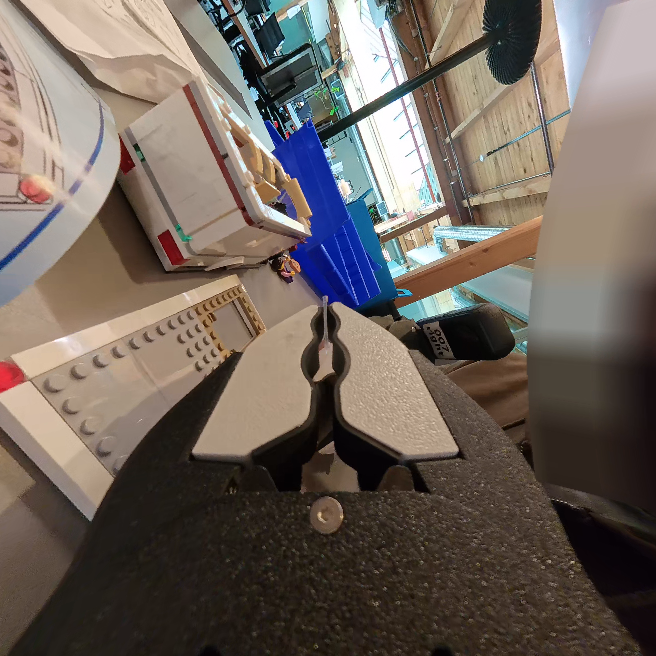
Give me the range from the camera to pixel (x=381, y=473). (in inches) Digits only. 2.7
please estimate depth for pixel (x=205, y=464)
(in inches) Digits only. 2.4
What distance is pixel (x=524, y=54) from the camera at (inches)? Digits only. 46.7
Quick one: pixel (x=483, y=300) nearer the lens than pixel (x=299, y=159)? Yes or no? no
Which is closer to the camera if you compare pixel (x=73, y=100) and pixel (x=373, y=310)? pixel (x=73, y=100)
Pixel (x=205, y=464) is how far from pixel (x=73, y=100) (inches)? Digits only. 4.9
